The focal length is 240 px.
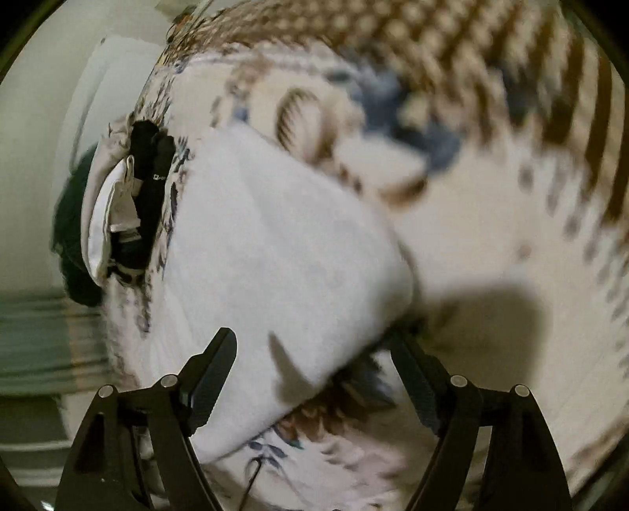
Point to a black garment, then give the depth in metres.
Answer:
[151,184], 0.340 metres

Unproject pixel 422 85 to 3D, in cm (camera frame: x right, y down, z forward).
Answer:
(7.2, -11.7, 11.2)

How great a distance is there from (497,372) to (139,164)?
20.17 inches

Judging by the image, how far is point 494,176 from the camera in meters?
0.10

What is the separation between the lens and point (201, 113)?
0.27 meters

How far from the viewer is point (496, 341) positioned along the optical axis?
97mm

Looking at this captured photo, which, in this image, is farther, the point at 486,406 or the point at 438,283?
the point at 438,283

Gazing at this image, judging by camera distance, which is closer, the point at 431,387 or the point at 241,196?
the point at 431,387

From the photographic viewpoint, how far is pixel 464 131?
0.336 ft

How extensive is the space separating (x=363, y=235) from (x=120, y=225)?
0.41 metres

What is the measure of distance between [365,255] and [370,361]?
6.8 centimetres

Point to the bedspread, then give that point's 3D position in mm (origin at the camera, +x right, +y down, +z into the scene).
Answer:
(491, 243), at (93, -11, 99)

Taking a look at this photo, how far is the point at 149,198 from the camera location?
350mm

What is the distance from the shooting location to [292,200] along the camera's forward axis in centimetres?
16.3

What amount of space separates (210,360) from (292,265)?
90 mm

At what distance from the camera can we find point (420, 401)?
0.07m

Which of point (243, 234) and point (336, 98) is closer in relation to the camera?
point (336, 98)

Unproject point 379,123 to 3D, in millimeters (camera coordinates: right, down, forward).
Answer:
(44, -93, 134)

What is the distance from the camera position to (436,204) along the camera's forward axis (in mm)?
116
